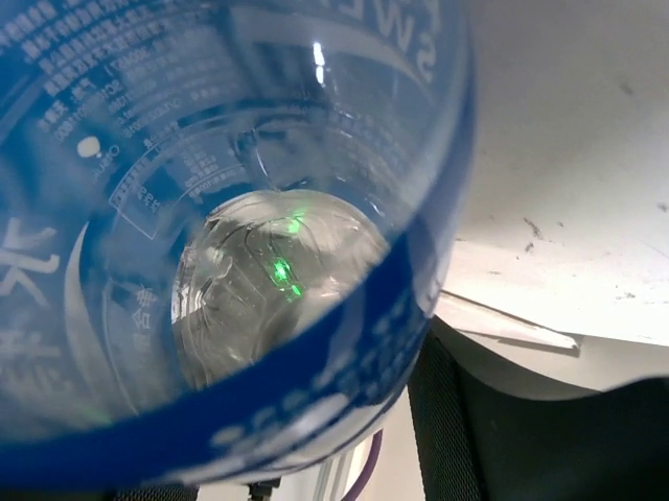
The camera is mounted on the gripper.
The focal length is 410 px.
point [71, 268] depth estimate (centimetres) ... 10.0
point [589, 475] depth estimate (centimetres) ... 3.0
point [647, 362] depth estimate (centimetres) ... 34.4
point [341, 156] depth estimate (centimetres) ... 10.3
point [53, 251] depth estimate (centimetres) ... 9.5
